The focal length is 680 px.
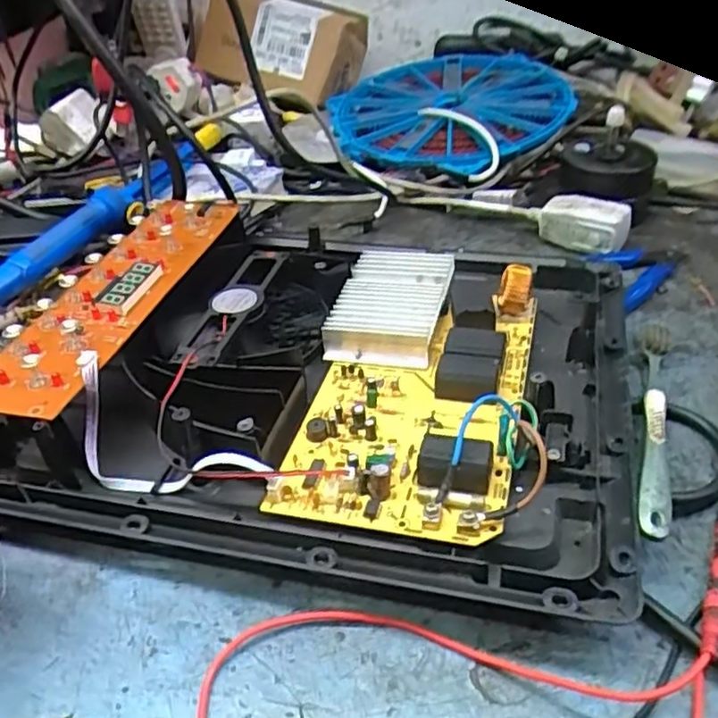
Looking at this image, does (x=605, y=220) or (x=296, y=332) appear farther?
(x=605, y=220)

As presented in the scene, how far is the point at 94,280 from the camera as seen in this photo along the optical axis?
0.469 meters

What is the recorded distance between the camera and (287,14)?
69.6cm

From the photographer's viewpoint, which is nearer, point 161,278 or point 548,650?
point 548,650

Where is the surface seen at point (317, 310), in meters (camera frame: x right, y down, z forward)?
(-0.031, -0.037, 0.514)

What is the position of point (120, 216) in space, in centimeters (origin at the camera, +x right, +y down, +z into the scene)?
(-21.8, -13.0, 62.5)

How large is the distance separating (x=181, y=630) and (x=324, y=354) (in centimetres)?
18.9

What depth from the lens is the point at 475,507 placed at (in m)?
0.333

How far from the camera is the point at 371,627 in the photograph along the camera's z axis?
32.2 centimetres

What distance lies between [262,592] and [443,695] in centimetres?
10.1

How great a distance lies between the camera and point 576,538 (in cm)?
34.3

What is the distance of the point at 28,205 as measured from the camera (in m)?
0.659

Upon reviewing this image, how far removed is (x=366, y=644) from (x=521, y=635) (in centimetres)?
7.2

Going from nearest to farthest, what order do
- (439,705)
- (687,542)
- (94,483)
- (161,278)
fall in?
(439,705), (687,542), (94,483), (161,278)

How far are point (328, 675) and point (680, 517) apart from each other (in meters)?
0.200

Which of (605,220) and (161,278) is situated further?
(605,220)

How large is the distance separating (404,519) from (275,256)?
0.852ft

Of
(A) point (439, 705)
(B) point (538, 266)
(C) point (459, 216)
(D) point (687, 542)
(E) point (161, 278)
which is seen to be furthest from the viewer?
(C) point (459, 216)

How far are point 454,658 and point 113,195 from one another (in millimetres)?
508

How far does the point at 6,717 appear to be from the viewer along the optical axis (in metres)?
0.298

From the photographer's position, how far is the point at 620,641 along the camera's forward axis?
308mm

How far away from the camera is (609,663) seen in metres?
0.301

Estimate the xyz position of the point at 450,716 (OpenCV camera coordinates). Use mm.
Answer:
(39, 151, 288)
